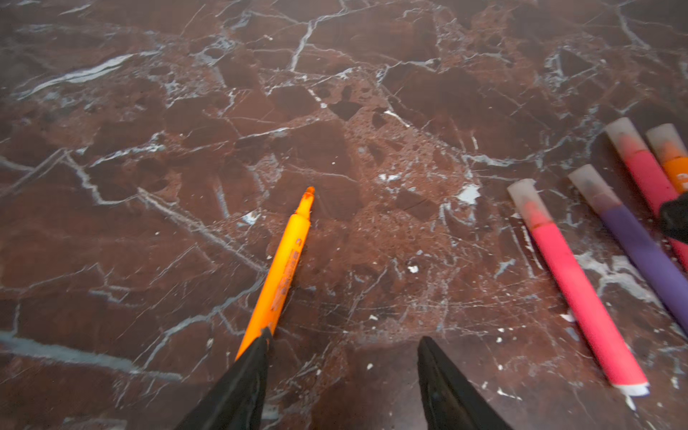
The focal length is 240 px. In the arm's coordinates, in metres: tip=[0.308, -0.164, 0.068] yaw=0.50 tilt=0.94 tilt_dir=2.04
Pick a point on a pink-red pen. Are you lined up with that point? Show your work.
Pink-red pen: at (574, 283)
Spot straight below the gripper: (336, 350)
Gap right in the picture ~ 0.156 m
Gap up in the picture ~ 0.035 m
Picture right, in the arm's axes = (cos(yaw), sin(yaw)) = (cos(0.50), sin(0.50)) = (0.878, 0.479)
Picture up, in the arm's axes = (-sin(yaw), cos(yaw)) = (-0.479, 0.878)
Move = gap right * picture right + gap up * picture up = 0.156 * (0.878, 0.479) + 0.035 * (-0.479, 0.878) = (0.120, 0.105) m
New position = tip + move = (0.308, -0.164) + (0.120, 0.105) = (0.428, -0.059) m
Length of the move = sqrt(0.120**2 + 0.105**2) = 0.159 m
Lined up (within 0.02 m)? 0.159 >= 0.02, so no
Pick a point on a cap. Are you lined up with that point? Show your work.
Cap: at (535, 206)
Spot straight below the gripper: (336, 350)
Gap right in the picture ~ 0.147 m
Gap up in the picture ~ 0.088 m
Picture right, in the arm's axes = (cos(yaw), sin(yaw)) = (cos(0.50), sin(0.50)) = (0.878, 0.479)
Picture up, in the arm's axes = (-sin(yaw), cos(yaw)) = (-0.479, 0.878)
Move = gap right * picture right + gap up * picture up = 0.147 * (0.878, 0.479) + 0.088 * (-0.479, 0.878) = (0.087, 0.148) m
New position = tip + move = (0.308, -0.164) + (0.087, 0.148) = (0.395, -0.016) m
Length of the move = sqrt(0.087**2 + 0.148**2) = 0.172 m
Lined up (within 0.02 m)? 0.172 >= 0.02, so no
